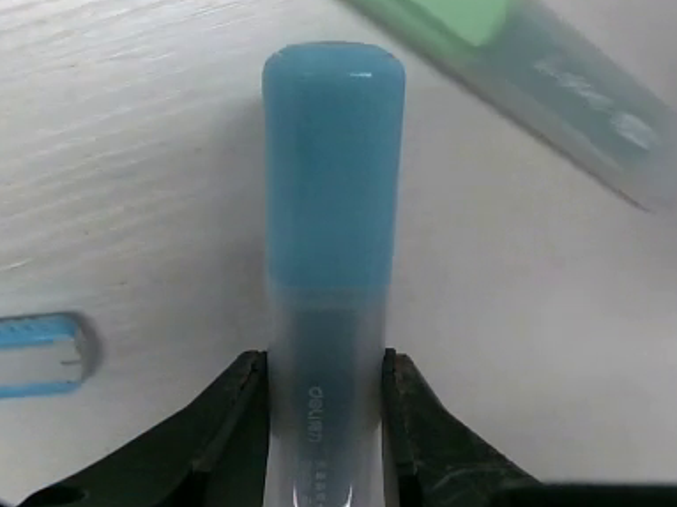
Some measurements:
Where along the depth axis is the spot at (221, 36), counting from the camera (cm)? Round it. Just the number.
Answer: 16
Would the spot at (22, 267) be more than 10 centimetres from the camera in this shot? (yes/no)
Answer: Yes.
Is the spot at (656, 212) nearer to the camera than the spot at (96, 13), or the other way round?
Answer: spot at (96, 13)
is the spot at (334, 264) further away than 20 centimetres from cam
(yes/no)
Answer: No.
